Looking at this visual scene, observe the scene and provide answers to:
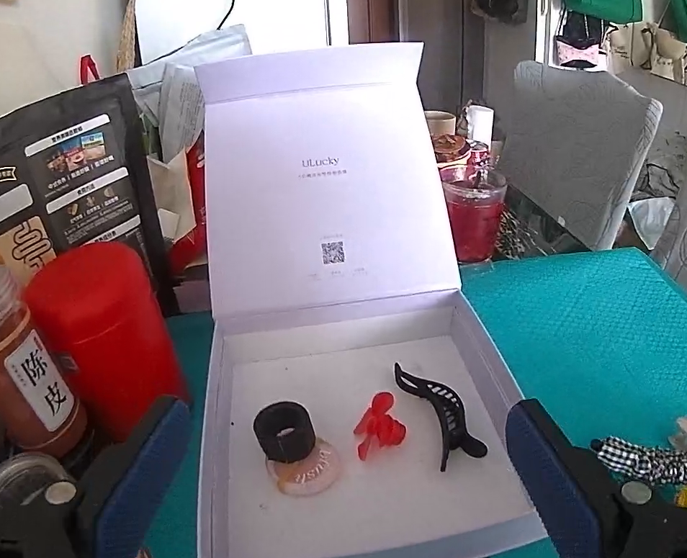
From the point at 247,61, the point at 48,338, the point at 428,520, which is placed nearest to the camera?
the point at 48,338

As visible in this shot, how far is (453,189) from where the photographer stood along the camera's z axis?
0.483 m

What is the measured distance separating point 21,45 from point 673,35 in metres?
2.715

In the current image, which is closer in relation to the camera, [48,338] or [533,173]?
[48,338]

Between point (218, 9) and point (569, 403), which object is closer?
point (569, 403)

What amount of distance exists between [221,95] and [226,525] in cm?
38.8

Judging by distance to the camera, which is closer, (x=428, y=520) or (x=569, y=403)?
(x=428, y=520)

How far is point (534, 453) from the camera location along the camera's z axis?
9.1cm

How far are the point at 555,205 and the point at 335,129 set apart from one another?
64.7cm

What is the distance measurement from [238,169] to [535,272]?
349mm

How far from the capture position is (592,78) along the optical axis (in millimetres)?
806

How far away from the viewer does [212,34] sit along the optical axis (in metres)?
0.539

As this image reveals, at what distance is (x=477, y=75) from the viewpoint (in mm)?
2761

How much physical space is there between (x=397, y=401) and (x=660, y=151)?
6.999 ft

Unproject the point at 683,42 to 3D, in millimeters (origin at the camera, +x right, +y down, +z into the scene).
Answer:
(1848, -1281, 1601)

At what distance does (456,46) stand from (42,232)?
3.211 m

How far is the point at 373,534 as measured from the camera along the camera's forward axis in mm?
262

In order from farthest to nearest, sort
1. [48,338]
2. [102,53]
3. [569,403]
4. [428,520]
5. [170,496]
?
[102,53] → [569,403] → [170,496] → [428,520] → [48,338]

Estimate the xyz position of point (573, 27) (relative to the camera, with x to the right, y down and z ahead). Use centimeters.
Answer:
(105.1, -115.0, 157.7)

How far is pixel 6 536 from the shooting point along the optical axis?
0.172 ft

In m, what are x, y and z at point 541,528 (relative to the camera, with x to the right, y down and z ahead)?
(0.129, 0.163, 0.234)

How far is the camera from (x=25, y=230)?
30.7 cm

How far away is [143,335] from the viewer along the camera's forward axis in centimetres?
29.3
